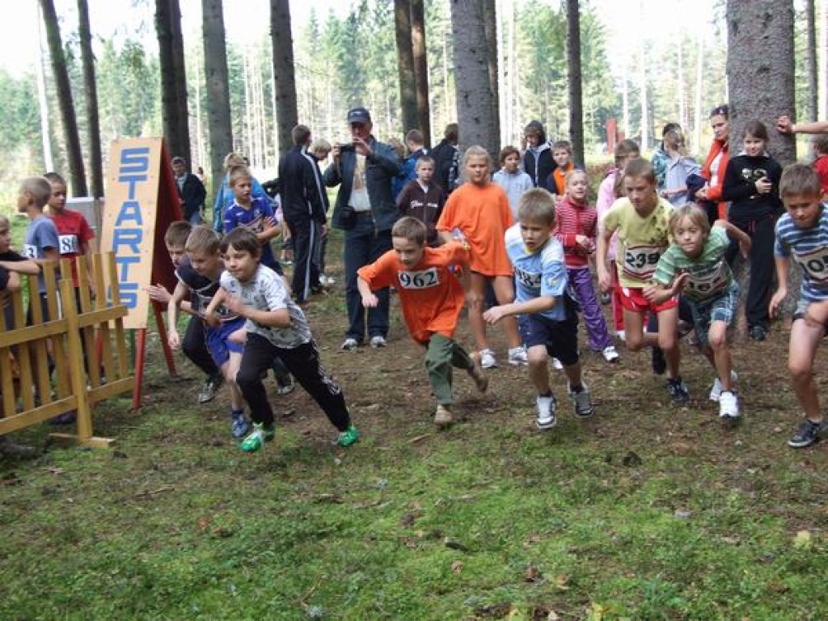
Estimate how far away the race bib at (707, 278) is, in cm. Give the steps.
Edges: (685, 280), (732, 280)
Actual size ≈ 32.8 cm
Size in pixels = 732 - 685 = 47 px
Focal length ≈ 860 px
Distance = focal length × actual size / size in pixels = 860 × 32.8 / 47 = 600.2 cm
